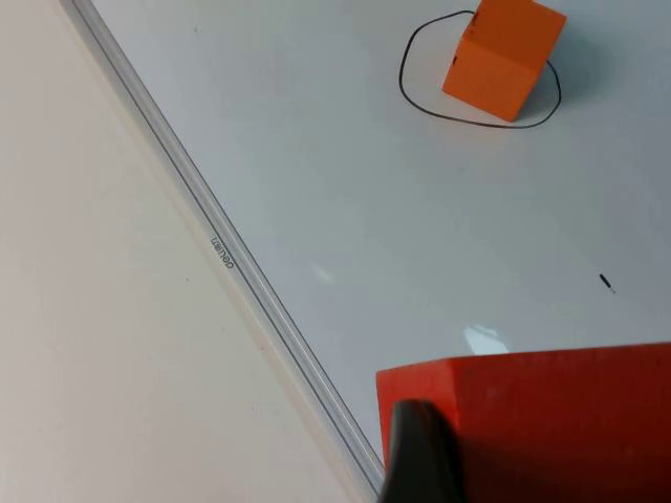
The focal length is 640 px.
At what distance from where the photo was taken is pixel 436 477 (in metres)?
0.084

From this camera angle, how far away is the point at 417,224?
393 millimetres

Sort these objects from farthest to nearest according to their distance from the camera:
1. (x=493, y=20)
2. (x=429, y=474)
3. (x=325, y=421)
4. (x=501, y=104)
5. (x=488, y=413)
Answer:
(x=501, y=104), (x=493, y=20), (x=325, y=421), (x=488, y=413), (x=429, y=474)

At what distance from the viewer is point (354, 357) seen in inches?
14.18

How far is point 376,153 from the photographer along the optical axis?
40.8 centimetres

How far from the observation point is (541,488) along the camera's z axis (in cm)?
10.9

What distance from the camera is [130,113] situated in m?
0.409

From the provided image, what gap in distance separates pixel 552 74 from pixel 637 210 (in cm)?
10.9

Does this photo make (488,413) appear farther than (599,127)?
No

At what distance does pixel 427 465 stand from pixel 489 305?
0.299 m

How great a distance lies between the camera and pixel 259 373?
0.356 metres

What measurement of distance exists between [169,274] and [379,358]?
0.130 m

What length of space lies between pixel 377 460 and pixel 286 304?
99 mm

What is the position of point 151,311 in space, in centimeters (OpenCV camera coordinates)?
(-10.6, 2.7, 36.4)

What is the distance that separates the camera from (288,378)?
1.165 ft

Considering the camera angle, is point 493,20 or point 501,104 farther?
point 501,104

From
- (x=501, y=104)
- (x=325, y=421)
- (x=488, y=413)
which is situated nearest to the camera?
(x=488, y=413)

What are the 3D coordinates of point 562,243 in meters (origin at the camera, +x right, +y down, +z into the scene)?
(0.137, -0.012, 0.395)

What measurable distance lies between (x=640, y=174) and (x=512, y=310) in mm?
132

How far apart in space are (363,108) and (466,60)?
0.071m

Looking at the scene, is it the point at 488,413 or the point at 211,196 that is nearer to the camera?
the point at 488,413

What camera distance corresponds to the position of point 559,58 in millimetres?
447

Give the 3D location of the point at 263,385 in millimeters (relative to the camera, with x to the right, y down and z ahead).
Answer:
(-41, 67, 353)
